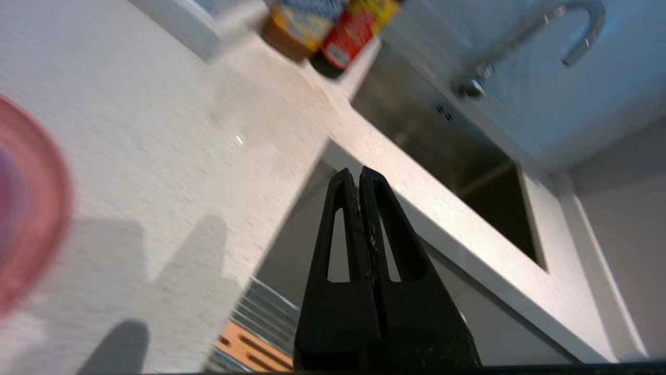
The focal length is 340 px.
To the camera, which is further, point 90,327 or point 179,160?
point 179,160

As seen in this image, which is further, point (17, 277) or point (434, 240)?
point (434, 240)

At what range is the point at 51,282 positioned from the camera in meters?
0.21

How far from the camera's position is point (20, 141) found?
0.23 metres

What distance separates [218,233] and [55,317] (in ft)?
0.39

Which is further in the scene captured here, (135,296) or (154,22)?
(154,22)

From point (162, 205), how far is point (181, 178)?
0.03 meters

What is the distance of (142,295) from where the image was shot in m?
0.23

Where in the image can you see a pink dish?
(31, 208)

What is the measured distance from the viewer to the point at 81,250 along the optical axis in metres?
0.23

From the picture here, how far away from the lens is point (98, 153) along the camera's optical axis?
0.27m

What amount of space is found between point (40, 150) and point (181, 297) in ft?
0.46

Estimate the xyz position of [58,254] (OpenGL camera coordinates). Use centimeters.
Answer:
(-18.0, -4.1, -22.0)

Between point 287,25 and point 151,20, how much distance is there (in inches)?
7.15

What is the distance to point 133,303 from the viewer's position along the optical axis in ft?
0.75

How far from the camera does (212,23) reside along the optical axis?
1.293 ft

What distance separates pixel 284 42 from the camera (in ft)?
1.65

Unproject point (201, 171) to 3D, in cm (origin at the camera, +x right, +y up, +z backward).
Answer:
(-12.4, 2.0, -31.8)
